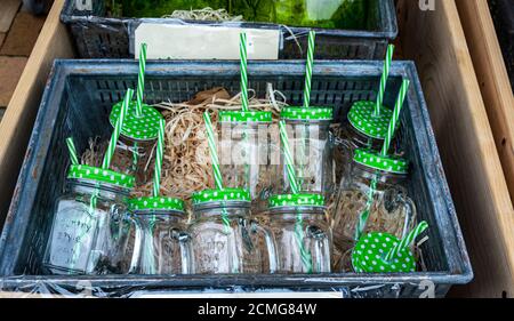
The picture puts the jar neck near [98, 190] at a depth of 97.7 centimetres.
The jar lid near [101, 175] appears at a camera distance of 96.2 centimetres.
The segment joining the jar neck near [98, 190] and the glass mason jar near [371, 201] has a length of 32.4 centimetres.
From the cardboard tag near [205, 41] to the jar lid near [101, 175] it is 26.3 centimetres.
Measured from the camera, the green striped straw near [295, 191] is 99.5 centimetres away.
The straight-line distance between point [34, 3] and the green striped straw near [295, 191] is 68.7 centimetres.
